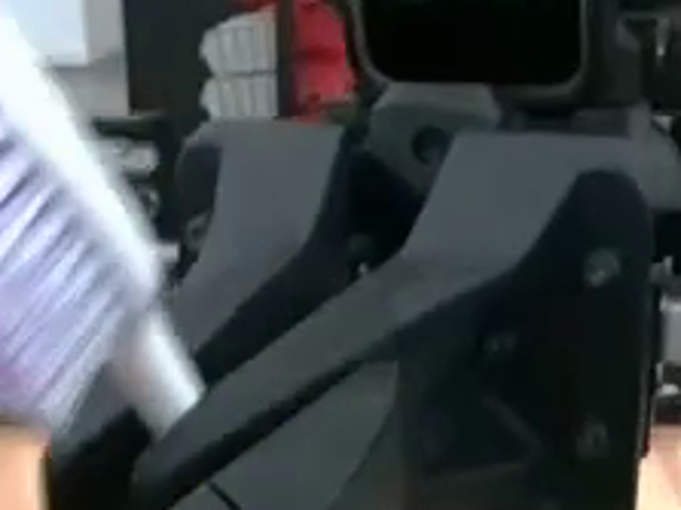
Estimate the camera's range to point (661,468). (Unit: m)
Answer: 0.561 m.
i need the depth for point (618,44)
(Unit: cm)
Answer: 16.7 cm.
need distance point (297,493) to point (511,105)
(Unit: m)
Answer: 0.113 m.
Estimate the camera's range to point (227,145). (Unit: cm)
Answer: 17.2 cm.
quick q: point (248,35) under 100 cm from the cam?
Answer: No.
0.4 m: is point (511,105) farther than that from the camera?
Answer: No.
